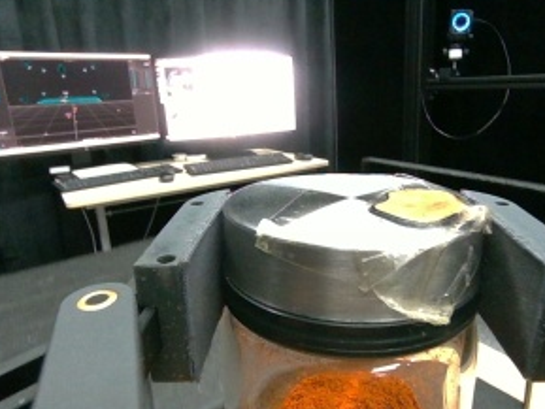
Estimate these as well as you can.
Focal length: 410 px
**Question:** The jar at (x=355, y=255): less than 0.033 meters from camera? True or false?
**Answer:** false

**Question:** Tell me the distance between the camera and the desk at (x=189, y=181).
**Answer:** 1.52 meters

**Question:** what is distance between the jar at (x=355, y=255) and the desk at (x=189, y=181)
**Answer:** 1.48 meters

**Question:** how far away is point (x=217, y=19) from the camera in this shot
**Answer:** 1.93 meters

**Question:** Compare the depth of point (x=363, y=149) and point (x=302, y=234). Which is farther?
**Answer:** point (x=363, y=149)

**Question:** What distance is point (x=249, y=34) from the camera at?
**Answer:** 2.03 meters

**Question:** Work out how far point (x=166, y=87) is from point (x=44, y=149).
**Answer:** 0.54 meters

**Question:** Find the depth of point (x=119, y=153).
**Answer:** 1.82 meters

